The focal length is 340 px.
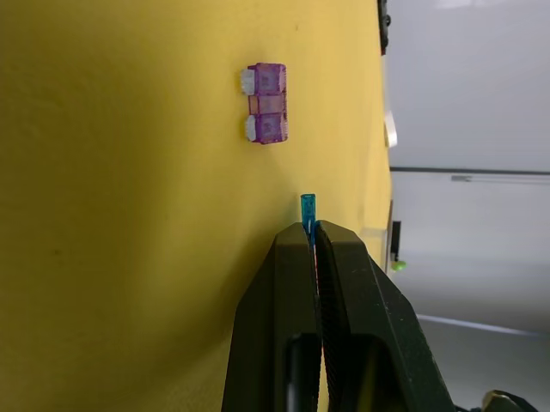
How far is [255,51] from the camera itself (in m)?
0.09

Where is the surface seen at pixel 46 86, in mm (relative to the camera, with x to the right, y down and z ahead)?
(-27, -14, 39)

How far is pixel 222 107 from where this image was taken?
74 mm

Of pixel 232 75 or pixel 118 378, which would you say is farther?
pixel 232 75

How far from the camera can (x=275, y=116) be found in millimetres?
88

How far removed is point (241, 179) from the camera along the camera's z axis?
8.3 cm

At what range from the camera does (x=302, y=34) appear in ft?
0.40

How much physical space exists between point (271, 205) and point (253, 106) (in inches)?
1.14

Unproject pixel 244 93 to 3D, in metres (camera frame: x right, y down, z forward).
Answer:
(-0.007, -0.026, 0.079)

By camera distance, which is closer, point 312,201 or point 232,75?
point 232,75

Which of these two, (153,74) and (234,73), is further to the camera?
(234,73)

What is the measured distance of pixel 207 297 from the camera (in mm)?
72

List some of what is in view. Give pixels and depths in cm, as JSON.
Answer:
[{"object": "teal fuse", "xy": [308, 209], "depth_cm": 10.8}, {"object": "yellow mat", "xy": [129, 215], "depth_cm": 5.2}, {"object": "purple fuse", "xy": [265, 102], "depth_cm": 8.5}]

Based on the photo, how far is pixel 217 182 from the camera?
0.239 ft

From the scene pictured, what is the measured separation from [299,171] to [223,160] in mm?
50

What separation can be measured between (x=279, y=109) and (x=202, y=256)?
0.145 ft

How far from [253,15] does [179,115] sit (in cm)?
4.3

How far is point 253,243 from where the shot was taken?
0.293ft
